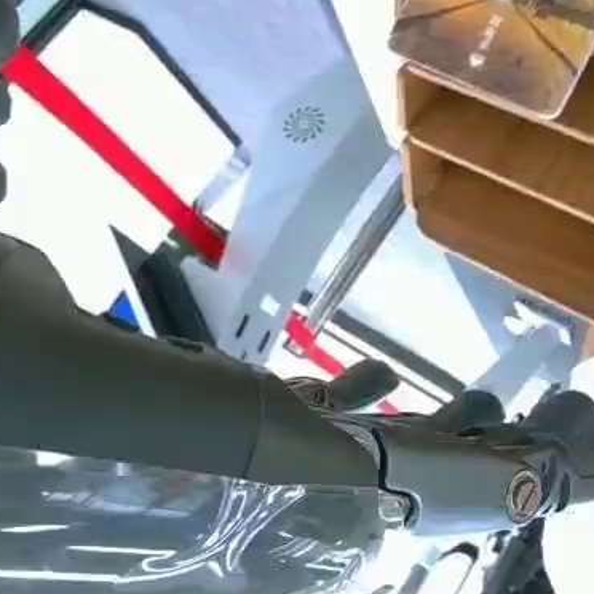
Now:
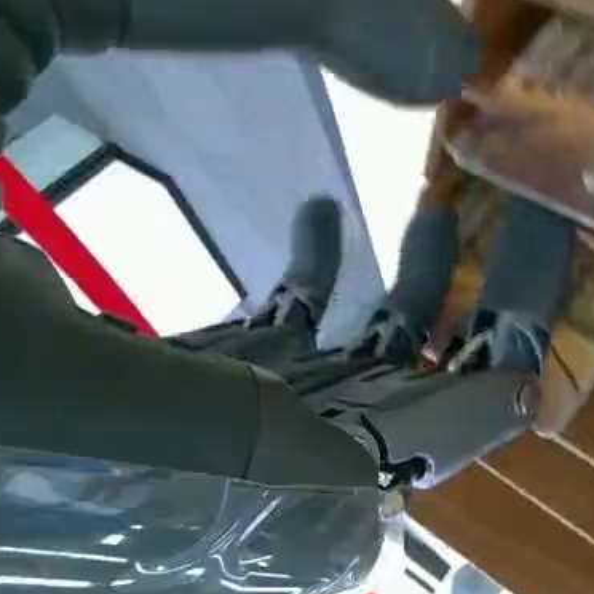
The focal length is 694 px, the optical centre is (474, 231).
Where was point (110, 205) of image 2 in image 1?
[86, 58]
